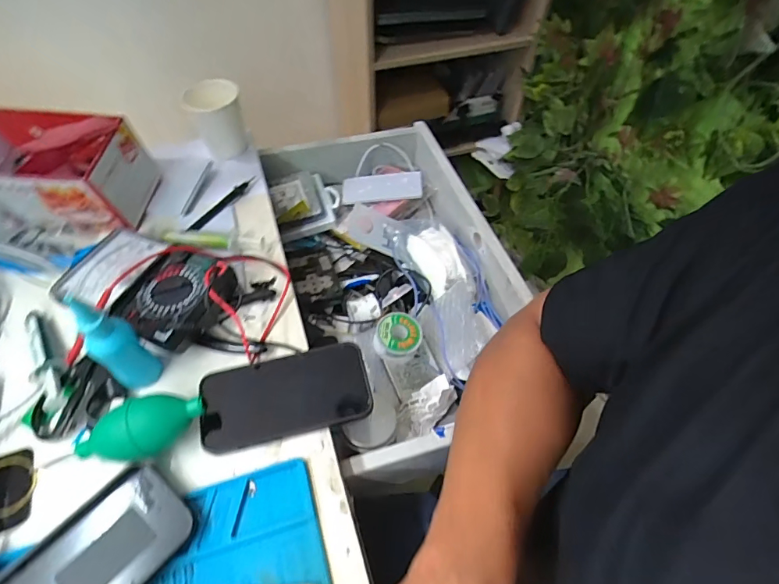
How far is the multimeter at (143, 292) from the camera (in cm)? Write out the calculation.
Opposite edges: (50, 294), (240, 289)
Actual size ≈ 19.2 cm
Apparent size = √((240 - 50)² + (294 - 289)²) = 190 px
Focal length ≈ 450 px
Distance from the camera = focal length × actual size / apparent size = 450 × 19.2 / 190 = 45.5 cm
